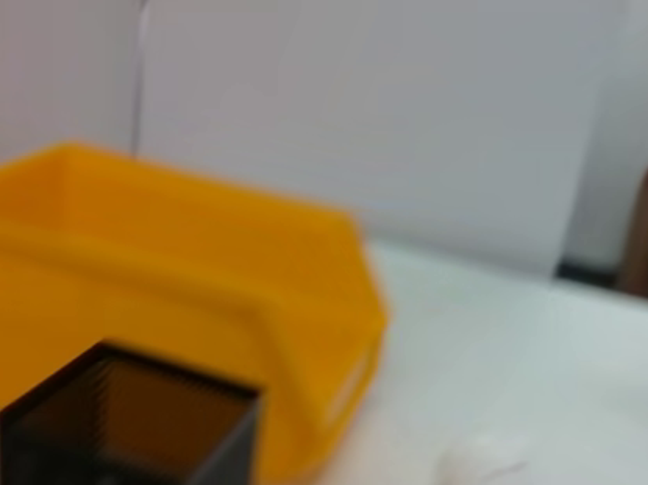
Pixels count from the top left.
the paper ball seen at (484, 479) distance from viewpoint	475 millimeters.
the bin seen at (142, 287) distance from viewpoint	443 millimeters.
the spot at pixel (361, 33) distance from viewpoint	809 millimeters.
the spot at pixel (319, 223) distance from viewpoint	541 millimeters.
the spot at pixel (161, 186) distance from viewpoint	562 millimeters.
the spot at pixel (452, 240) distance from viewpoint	854 millimeters.
